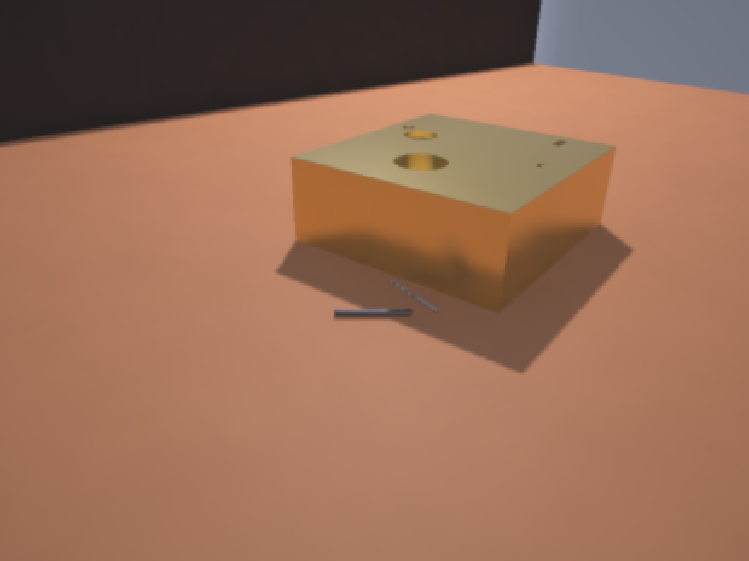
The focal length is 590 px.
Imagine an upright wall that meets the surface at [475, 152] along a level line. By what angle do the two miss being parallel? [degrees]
90
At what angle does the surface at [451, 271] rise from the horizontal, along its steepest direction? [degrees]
90
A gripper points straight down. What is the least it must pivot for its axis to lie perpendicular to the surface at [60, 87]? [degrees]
90
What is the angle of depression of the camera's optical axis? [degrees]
28
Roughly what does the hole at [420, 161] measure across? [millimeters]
45
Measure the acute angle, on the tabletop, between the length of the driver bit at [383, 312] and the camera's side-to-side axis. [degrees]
1
